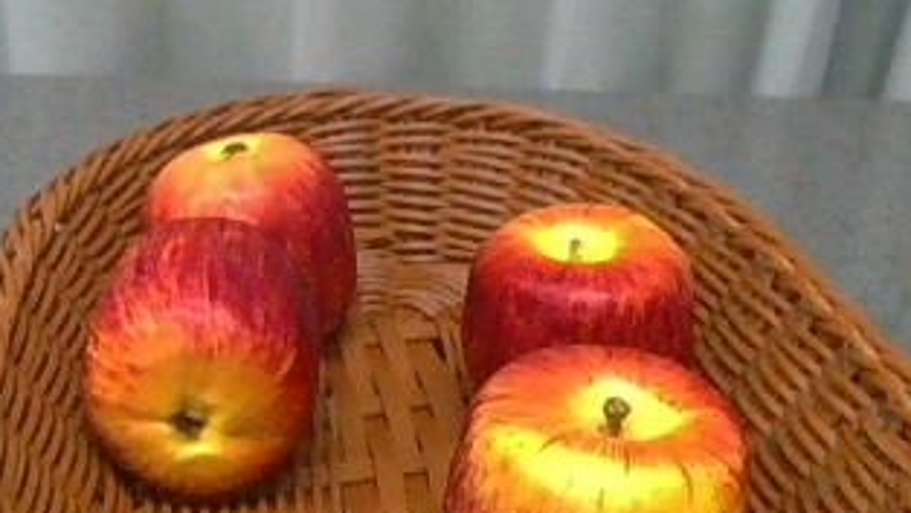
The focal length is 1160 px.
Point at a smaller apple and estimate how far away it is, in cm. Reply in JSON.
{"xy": [265, 178], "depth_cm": 35.7}
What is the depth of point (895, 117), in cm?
62.6
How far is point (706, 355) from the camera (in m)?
0.355
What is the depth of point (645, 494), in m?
0.239
